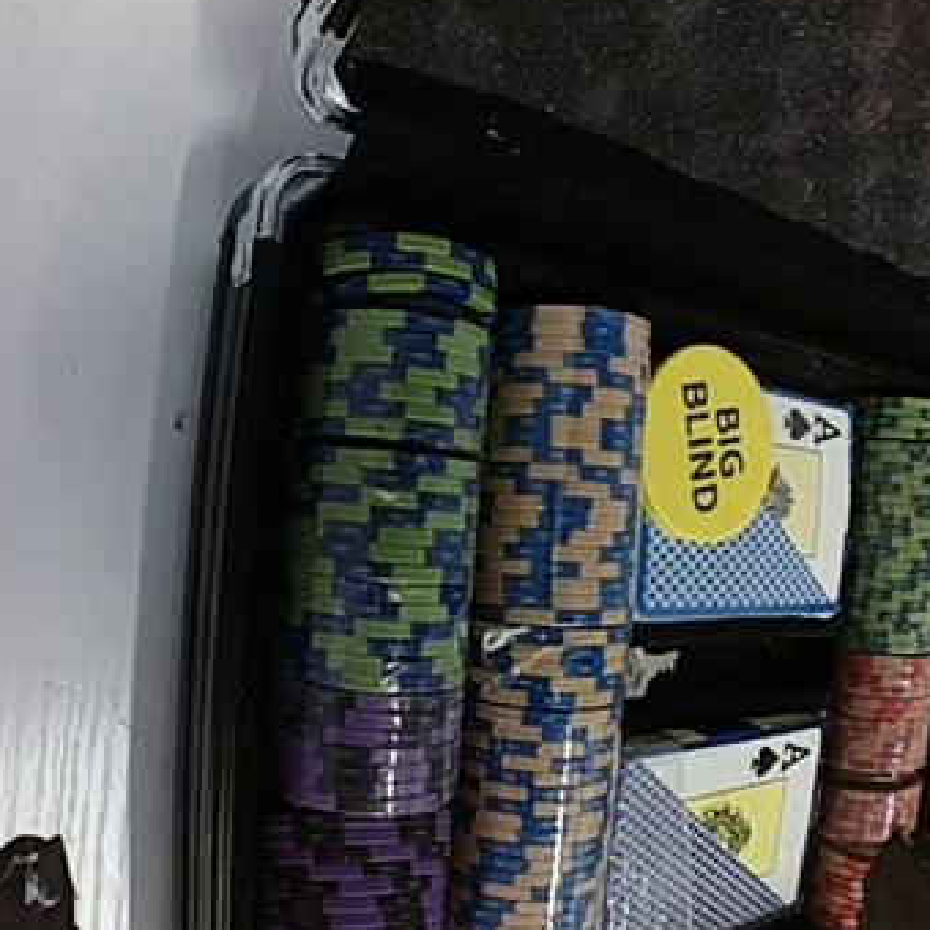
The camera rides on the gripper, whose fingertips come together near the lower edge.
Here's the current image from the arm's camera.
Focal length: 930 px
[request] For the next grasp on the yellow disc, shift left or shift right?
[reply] Right.
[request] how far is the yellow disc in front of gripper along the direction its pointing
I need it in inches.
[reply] Approx. 5.7 inches.
